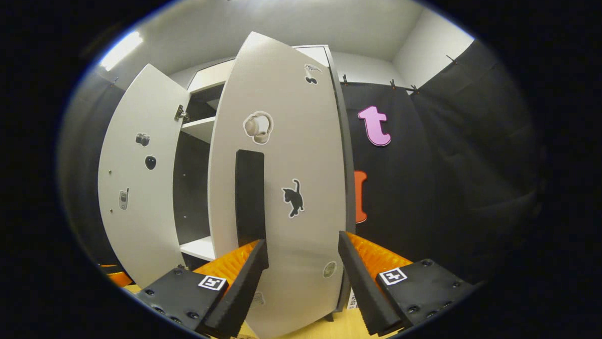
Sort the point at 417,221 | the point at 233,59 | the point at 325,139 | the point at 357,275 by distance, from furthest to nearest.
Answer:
1. the point at 417,221
2. the point at 233,59
3. the point at 325,139
4. the point at 357,275

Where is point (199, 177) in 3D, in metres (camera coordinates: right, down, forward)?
(-0.410, 0.038, 0.560)

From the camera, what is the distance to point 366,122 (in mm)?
890

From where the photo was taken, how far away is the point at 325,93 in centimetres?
34.3

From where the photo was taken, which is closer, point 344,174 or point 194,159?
point 344,174

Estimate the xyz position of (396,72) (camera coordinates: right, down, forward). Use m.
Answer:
(1.189, -1.356, 1.373)

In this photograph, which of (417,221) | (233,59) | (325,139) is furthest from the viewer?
(417,221)

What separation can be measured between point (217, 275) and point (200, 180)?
0.606 m

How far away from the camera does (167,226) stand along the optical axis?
13.57 inches

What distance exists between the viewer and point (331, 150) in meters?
0.318

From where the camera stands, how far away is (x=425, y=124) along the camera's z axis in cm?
80.0

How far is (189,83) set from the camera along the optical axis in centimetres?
45.5

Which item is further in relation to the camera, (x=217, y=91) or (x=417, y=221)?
(x=417, y=221)

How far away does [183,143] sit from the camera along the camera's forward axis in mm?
463

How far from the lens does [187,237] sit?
431 mm

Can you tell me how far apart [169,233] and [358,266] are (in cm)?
55.1

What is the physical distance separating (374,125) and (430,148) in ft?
1.367

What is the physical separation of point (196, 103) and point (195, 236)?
23.66 inches

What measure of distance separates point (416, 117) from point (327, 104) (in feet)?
2.996

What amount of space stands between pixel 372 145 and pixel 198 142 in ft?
2.919

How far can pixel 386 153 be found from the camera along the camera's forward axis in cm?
84.4

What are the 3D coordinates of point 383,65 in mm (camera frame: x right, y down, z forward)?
(1045, -1463, 1406)

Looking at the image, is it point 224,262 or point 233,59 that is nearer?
point 224,262
